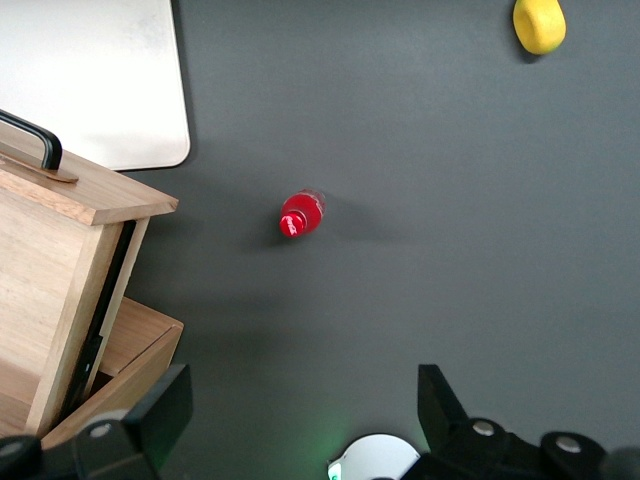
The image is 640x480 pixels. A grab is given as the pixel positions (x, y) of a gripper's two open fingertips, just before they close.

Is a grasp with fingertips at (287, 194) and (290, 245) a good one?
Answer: Yes

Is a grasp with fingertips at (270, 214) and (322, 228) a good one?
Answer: Yes

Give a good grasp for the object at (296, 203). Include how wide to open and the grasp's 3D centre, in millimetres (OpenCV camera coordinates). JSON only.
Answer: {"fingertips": [[288, 191], [306, 249]], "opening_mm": 75, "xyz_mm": [-34, -24, 478]}

